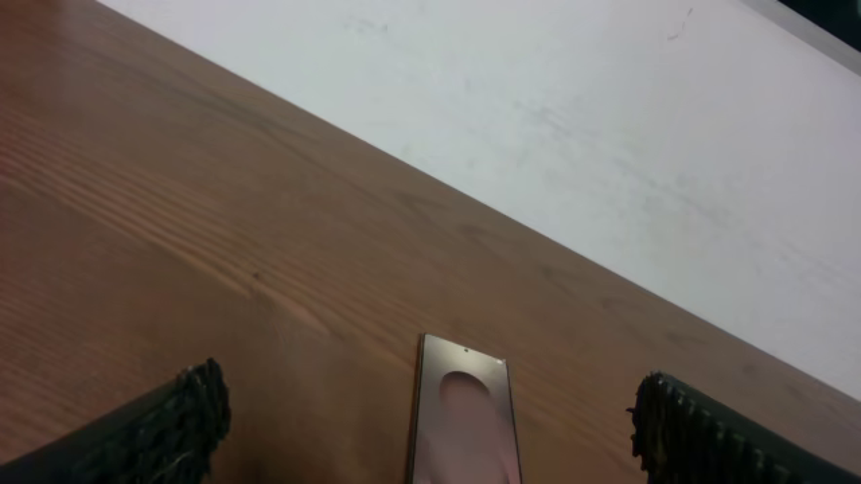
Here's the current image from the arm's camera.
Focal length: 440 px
How far sideways, vertically and forward or back is the phone seen at (464, 452) from the tool tip?
Options: left by 21 mm, up by 177 mm, forward by 125 mm | right by 21 mm, down by 177 mm, forward by 125 mm | left by 21 mm, down by 177 mm, forward by 125 mm | right by 21 mm, up by 177 mm, forward by 125 mm
right by 21 mm, down by 177 mm, forward by 125 mm
